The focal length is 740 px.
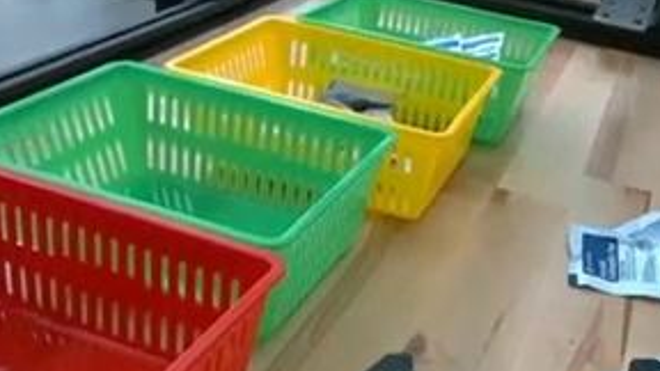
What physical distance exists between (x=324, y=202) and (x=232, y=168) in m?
0.114

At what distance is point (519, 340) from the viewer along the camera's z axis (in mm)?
307

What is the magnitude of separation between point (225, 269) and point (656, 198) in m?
0.284

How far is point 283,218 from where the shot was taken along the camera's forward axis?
388mm

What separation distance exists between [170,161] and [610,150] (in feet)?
0.919

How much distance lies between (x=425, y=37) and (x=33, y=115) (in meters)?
0.294

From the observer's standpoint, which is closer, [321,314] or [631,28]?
[321,314]

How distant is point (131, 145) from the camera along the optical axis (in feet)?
1.346

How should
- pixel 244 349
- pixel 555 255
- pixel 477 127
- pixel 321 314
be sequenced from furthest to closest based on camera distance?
1. pixel 477 127
2. pixel 555 255
3. pixel 321 314
4. pixel 244 349

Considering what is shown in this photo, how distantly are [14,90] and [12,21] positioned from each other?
298.2 cm

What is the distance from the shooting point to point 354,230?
35.9cm

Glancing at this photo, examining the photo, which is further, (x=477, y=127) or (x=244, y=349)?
(x=477, y=127)

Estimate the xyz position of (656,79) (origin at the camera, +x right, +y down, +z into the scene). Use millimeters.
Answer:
(283, -94, 619)

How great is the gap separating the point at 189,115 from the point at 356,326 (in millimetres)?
150

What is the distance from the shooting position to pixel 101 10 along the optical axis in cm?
342.1

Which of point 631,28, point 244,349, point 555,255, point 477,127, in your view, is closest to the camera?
point 244,349

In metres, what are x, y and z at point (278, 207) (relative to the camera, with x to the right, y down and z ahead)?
(-0.025, 0.012, 0.395)

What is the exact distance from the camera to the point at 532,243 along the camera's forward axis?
1.231 ft

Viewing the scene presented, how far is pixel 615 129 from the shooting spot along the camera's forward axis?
0.516 meters

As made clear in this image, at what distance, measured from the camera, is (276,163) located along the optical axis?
38.6 cm

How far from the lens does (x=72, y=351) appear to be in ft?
0.968

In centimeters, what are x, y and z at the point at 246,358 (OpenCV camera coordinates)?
(-2.8, 6.0, 26.2)

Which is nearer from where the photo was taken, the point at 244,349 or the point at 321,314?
the point at 244,349
